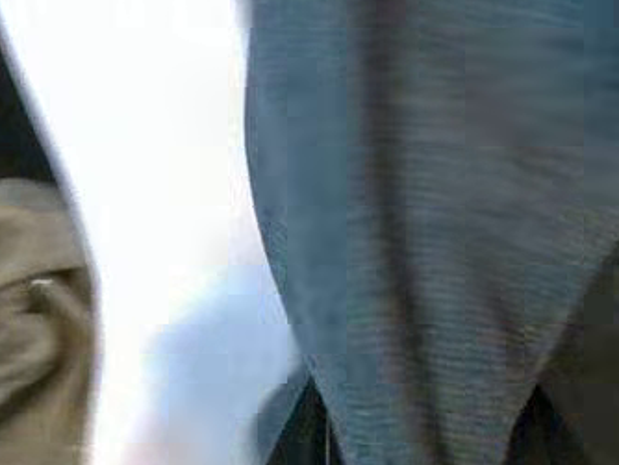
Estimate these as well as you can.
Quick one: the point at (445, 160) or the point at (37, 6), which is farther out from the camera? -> The point at (37, 6)
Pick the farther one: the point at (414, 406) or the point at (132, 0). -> The point at (132, 0)
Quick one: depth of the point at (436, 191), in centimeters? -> 8.0 cm
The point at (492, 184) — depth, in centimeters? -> 8.1 cm
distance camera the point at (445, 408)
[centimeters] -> 7.2 cm
